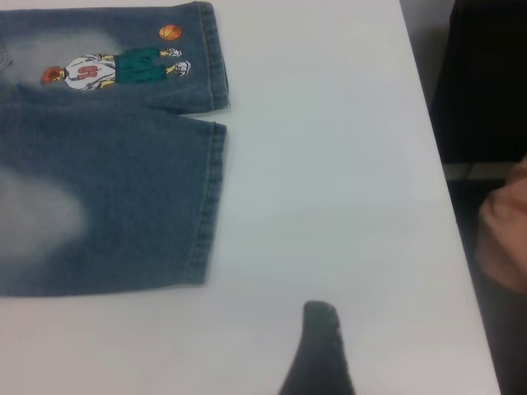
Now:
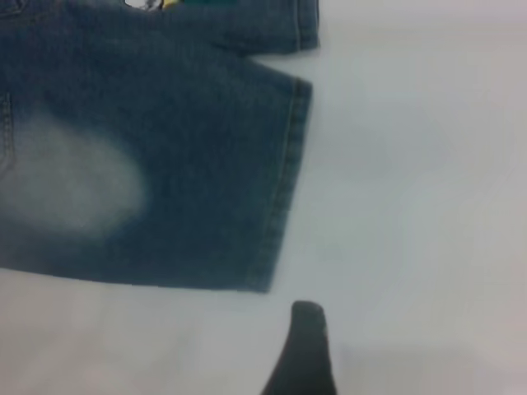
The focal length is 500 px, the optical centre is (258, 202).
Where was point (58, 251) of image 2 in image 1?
[3, 276]
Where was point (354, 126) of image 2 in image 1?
[263, 152]
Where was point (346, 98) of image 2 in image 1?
[254, 133]
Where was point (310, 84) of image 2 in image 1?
[225, 126]
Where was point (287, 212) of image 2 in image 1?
[214, 219]
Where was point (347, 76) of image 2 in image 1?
[253, 119]
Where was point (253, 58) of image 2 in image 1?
[176, 115]
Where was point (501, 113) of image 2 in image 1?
[375, 132]
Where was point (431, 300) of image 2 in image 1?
[344, 271]
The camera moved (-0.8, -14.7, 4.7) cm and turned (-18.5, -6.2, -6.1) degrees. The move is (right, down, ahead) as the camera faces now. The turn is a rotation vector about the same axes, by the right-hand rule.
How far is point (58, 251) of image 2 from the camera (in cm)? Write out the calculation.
Same point in image 1: (3, 276)
Lens distortion: small
Corrected for the turn = (3, 276) rotated by (18.5, 6.2, 6.1) degrees = (68, 90)
Disparity in y = 90 - 251 = -161 px
Pixels from centre = 90 - 202 = -112 px
Depth = (focal length * move down - pixels from centre * move ahead) / disparity = (500 * (-14.7) - (-112) * 4.7) / (-161) = (-7350 - (-526.4)) / (-161) = -6823.6 / (-161) = 42.4 cm
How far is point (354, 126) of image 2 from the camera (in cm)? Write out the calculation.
Same point in image 1: (263, 152)
Lens distortion: small
Corrected for the turn = (263, 152) rotated by (18.5, 6.2, 6.1) degrees = (336, -20)
Disparity in y = -20 - 126 = -146 px
Pixels from centre = -20 - 202 = -222 px
Depth = (focal length * move down - pixels from centre * move ahead) / disparity = (500 * (-14.7) - (-222) * 4.7) / (-146) = (-7350 - (-1043.4)) / (-146) = -6306.6 / (-146) = 43.2 cm
